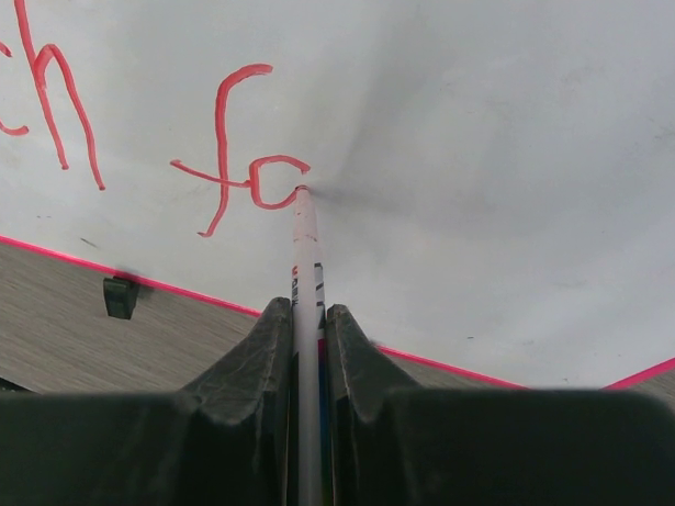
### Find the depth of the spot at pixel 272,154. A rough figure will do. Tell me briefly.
16 cm, roughly.

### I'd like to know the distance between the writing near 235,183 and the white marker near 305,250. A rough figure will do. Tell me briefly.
5 cm or so.

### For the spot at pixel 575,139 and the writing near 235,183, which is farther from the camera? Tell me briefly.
The writing near 235,183 sits farther back.

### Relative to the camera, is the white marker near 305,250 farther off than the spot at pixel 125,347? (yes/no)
no

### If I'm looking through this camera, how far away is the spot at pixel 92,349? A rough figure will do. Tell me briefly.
30 cm, roughly.

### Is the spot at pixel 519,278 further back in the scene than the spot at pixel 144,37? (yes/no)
yes

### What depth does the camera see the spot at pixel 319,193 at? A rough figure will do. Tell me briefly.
18 cm from the camera.

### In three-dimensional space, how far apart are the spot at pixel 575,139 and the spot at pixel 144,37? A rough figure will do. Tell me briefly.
Approximately 13 cm.

